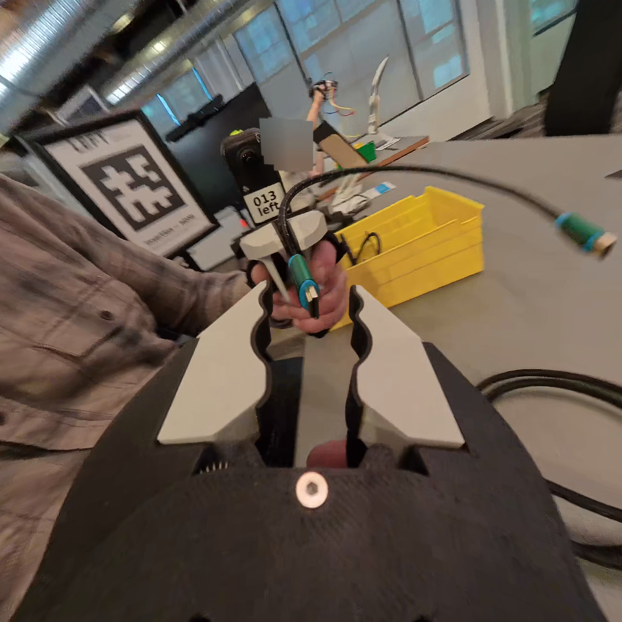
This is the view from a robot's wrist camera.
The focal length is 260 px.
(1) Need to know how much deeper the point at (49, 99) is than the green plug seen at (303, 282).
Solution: 3.32 m.
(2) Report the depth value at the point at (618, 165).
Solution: 0.46 m.
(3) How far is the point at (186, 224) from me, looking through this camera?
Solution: 0.69 m.
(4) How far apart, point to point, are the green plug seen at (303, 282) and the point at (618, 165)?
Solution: 0.68 m.
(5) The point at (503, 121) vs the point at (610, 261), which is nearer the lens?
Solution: The point at (610, 261).
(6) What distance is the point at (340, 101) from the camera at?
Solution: 4.19 m.
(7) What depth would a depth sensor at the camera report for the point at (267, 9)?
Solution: 3.67 m.
